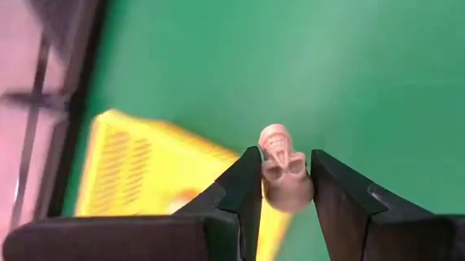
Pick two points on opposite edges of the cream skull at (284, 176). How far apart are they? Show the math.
True size ≈ 3.5 cm
Endpoints: (272, 125), (294, 213)
Size in pixels = sqrt((294 - 272)^2 + (213 - 125)^2) = 91 px
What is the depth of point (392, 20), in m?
0.18
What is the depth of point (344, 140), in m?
0.19
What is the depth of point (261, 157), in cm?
10.0
